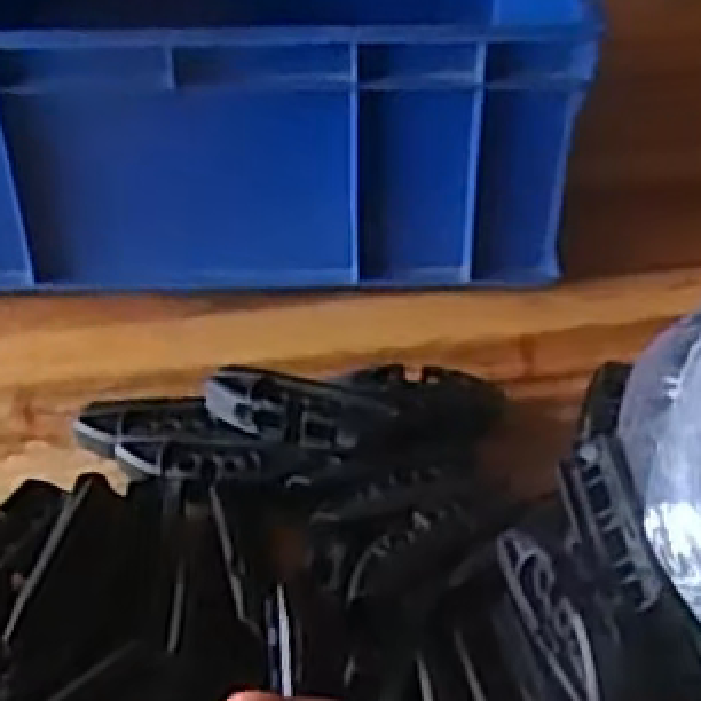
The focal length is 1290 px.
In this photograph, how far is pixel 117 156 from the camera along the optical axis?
53.6 cm

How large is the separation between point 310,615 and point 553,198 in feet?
0.794

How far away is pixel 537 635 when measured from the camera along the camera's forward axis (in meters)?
0.406

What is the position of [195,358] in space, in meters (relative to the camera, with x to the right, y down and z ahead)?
(-0.066, 0.003, 0.553)

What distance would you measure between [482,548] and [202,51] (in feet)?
0.720

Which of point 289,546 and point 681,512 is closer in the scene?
point 681,512

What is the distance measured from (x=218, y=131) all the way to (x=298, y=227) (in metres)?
0.058

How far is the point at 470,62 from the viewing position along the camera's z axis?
514 millimetres

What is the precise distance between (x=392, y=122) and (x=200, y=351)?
0.127 metres

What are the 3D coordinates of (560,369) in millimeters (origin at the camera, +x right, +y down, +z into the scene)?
(89, 8, 550)

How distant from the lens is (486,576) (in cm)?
43.1

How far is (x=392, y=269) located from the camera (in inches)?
23.02

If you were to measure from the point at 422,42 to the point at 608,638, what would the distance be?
0.800 feet

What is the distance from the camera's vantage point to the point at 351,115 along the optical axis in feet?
1.731

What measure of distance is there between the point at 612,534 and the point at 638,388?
0.227 feet

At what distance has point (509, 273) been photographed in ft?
1.923

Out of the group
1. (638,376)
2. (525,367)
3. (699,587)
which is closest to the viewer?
(699,587)

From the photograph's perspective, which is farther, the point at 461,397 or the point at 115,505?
the point at 461,397

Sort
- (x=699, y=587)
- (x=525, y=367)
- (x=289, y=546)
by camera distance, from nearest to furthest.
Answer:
(x=699, y=587) < (x=289, y=546) < (x=525, y=367)

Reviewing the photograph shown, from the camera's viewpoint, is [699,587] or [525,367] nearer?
[699,587]

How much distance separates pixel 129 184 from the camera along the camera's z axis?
0.547 meters

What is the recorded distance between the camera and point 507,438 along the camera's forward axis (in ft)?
1.633

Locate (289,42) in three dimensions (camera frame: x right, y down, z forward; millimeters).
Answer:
(-24, -120, 505)
